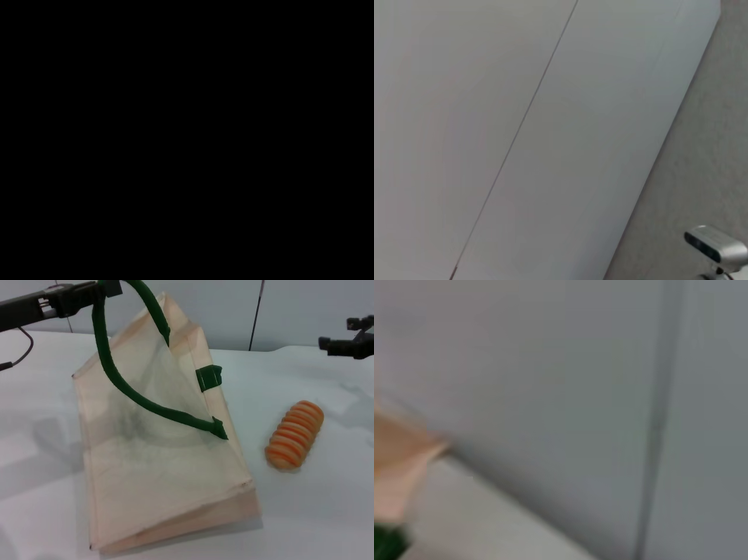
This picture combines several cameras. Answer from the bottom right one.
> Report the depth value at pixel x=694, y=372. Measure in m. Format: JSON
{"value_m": 0.282}
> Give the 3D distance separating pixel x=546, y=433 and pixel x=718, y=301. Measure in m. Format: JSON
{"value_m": 0.216}
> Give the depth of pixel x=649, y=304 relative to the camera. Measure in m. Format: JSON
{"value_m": 0.283}
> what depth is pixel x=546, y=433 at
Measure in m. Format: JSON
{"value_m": 0.423}
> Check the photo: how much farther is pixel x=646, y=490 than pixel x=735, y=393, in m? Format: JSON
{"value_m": 0.095}
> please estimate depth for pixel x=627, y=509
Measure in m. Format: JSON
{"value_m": 0.392}
